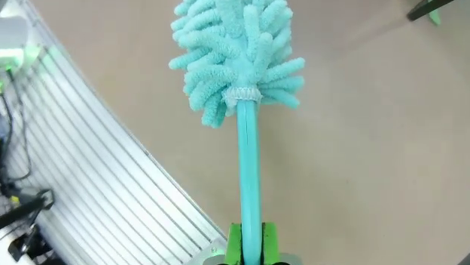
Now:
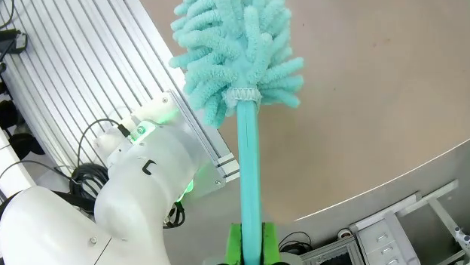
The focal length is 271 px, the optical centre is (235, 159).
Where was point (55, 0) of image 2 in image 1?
[73, 154]
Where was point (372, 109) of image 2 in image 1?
[418, 231]
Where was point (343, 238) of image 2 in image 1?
out of view
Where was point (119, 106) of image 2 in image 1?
[168, 256]
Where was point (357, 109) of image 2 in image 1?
[404, 236]
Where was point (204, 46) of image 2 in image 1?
moved
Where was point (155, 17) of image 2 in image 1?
[196, 199]
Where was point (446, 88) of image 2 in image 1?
out of view
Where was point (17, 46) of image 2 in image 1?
[46, 203]
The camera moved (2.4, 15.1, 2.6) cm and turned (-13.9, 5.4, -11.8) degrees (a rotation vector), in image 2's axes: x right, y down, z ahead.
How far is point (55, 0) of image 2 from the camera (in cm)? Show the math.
In image 1: (73, 154)
Lens distortion: too large to triangulate
Depth ~ 44.3 cm
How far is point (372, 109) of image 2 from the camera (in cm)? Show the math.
In image 1: (418, 231)
Lens distortion: too large to triangulate
Depth ~ 36.9 cm
